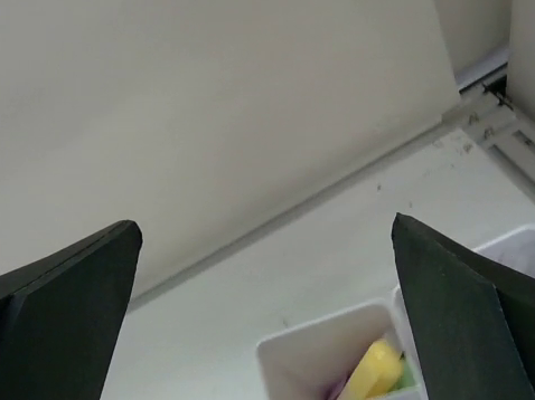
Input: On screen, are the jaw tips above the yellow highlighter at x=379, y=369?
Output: yes
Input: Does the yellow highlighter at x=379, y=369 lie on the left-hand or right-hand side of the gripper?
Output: right
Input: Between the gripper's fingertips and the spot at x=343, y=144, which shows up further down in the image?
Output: the gripper's fingertips
